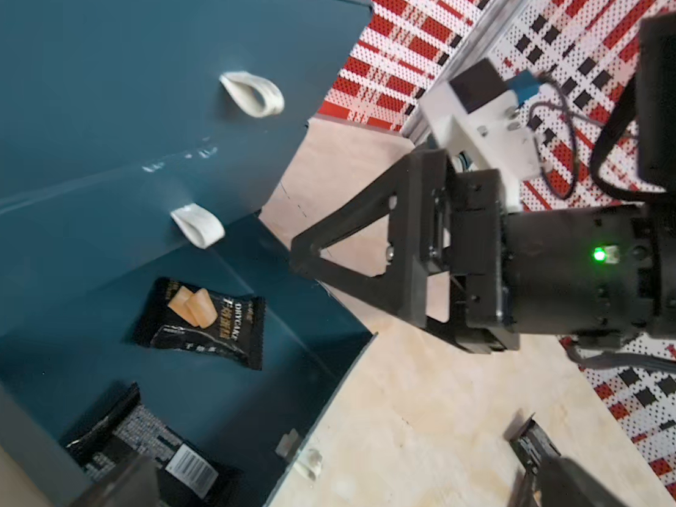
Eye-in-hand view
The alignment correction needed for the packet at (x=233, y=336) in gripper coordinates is 7.7 centimeters left and 9.5 centimeters down.
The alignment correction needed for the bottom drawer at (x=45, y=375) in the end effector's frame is 16.7 centimeters left and 7.7 centimeters down.
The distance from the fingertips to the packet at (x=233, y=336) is 20.8 centimeters.
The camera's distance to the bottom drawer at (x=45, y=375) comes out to 23.1 centimeters.
